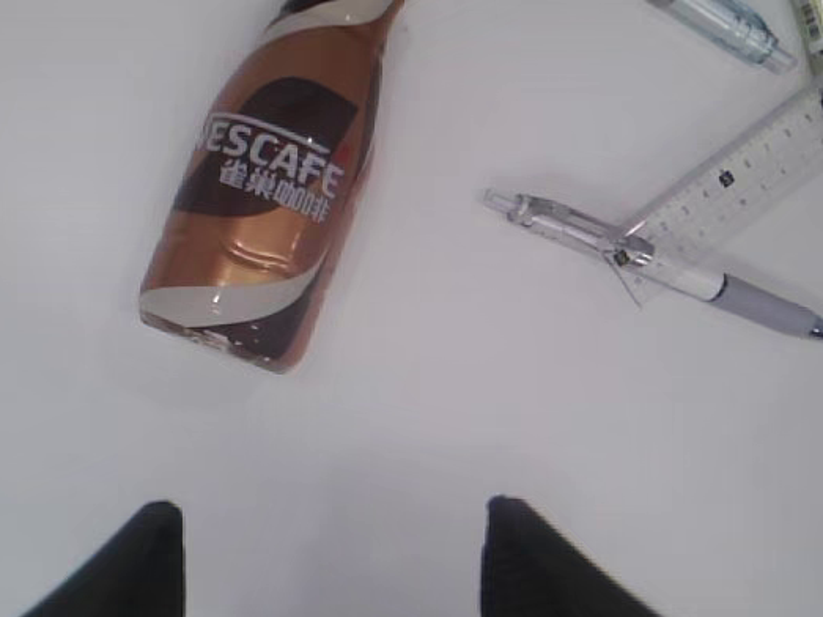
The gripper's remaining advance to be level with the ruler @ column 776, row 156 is 20.1 centimetres.
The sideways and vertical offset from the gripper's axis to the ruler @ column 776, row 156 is 16.8 centimetres to the right and 3.6 centimetres up.
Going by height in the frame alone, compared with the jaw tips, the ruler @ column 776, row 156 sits higher.
